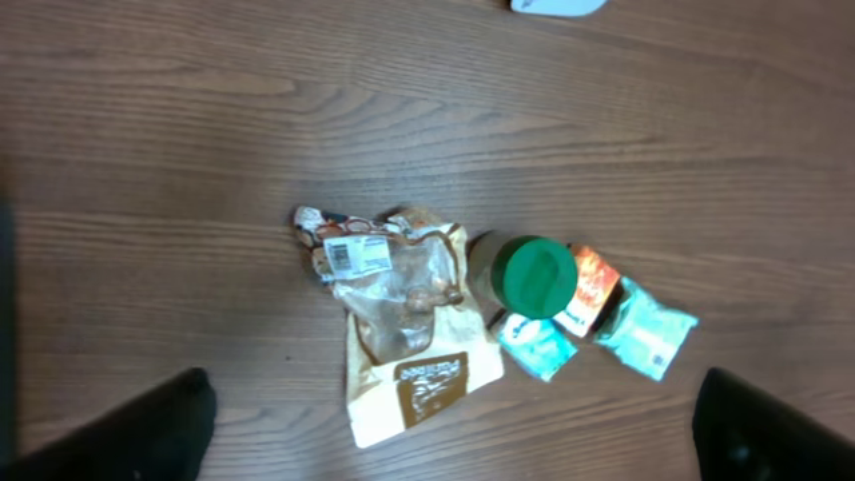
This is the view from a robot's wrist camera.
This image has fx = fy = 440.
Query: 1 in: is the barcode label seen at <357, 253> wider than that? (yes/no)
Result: yes
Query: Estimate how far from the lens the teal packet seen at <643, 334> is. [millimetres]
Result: 438 mm
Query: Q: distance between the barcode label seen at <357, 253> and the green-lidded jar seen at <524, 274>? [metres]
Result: 0.132 m
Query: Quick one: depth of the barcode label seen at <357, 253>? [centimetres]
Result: 34.6 cm
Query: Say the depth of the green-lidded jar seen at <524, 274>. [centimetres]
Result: 33.8 cm
